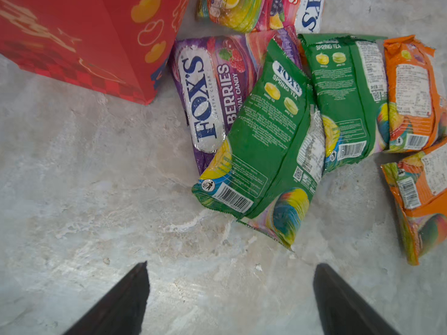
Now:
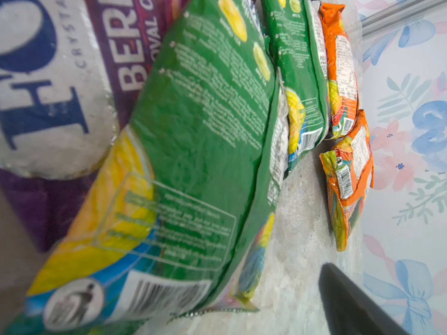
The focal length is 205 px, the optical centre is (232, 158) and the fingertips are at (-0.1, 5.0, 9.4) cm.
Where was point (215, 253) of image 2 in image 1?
[254, 188]
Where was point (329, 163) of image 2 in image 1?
[390, 173]
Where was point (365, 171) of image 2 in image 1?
out of view
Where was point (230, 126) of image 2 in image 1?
[265, 137]
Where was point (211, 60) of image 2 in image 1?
[258, 111]
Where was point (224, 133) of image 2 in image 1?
[262, 140]
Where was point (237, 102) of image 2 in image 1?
[271, 126]
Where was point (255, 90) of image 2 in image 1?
[283, 120]
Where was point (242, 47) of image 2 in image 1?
[276, 102]
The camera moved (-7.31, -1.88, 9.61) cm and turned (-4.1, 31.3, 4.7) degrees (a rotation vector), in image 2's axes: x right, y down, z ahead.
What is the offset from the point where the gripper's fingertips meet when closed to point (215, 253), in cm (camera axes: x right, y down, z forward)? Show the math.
Match in image 1: (254, 188)
Lens distortion: small
With the camera's turn undone = (254, 188) rotated by (4.1, -31.3, -4.7) degrees = (138, 178)
Shift in x = 138 - 215 = -77 px
Pixels from centre = 138 - 232 = -94 px
Depth = (focal length · move right - pixels from centre · move ahead) / shift = (205 · (-7.31) - (-94) · 9.61) / (-77) = (-1498.55 - (-903.34)) / (-77) = -595.21 / (-77) = 7.7 cm
Right of the camera ≈ -0.6 cm
Down from the camera ≈ 3.4 cm
Offset = (right, down, depth) - fingertips = (-0.6, 3.4, 7.7) - (-0.1, 5.0, 9.4) = (-0.5, -1.6, -1.7) cm
Between the fingers? no
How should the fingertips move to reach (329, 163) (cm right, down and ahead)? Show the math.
Match in image 1: (390, 173)
Lens distortion: small
With the camera's turn undone = (390, 173) rotated by (4.1, -31.3, -4.7) degrees = (255, 150)
Shift in x = 255 - 329 = -74 px
Pixels from centre = 255 - 232 = 23 px
Depth = (focal length · move right - pixels from centre · move ahead) / shift = (205 · (-7.31) - 23 · 9.61) / (-74) = (-1498.55 - 221.03) / (-74) = -1719.58 / (-74) = 23.2 cm
Right of the camera = (x - centre x) · depth / focal length = (329 - 232) · 23.2 / 205 = 11.0 cm
Down from the camera = (y - centre y) · depth / focal length = (163 - 158) · 23.2 / 205 = 0.6 cm
Offset = (right, down, depth) - fingertips = (11.0, 0.6, 23.2) - (-0.1, 5.0, 9.4) = (11.1, -4.4, 13.8) cm
Between the fingers? no
